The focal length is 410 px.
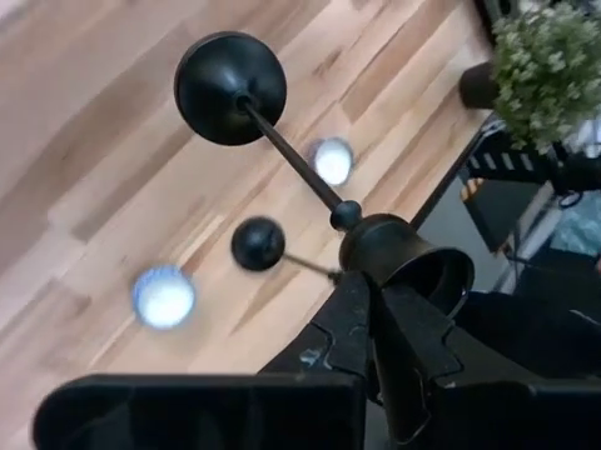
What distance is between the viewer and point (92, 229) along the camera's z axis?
1.350 ft

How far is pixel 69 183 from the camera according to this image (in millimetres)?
396

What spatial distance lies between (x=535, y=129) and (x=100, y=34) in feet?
1.704

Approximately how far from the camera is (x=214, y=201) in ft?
1.547

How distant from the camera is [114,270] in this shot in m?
0.428

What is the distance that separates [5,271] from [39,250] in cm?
3.1

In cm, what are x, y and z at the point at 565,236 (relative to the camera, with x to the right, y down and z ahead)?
(161.6, 7.2, 234.4)

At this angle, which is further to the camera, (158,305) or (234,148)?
(234,148)

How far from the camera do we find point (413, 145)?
2.033 feet

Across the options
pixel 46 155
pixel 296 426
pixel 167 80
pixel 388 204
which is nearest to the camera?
pixel 296 426

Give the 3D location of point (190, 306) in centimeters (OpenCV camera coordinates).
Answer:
(-11.5, 8.7, 43.8)

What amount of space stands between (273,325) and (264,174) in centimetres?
19.7

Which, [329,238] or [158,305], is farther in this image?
[329,238]

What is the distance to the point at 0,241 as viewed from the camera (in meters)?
0.376

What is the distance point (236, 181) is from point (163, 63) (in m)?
0.144

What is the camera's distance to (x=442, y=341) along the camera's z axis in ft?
0.217

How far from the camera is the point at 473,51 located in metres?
0.661
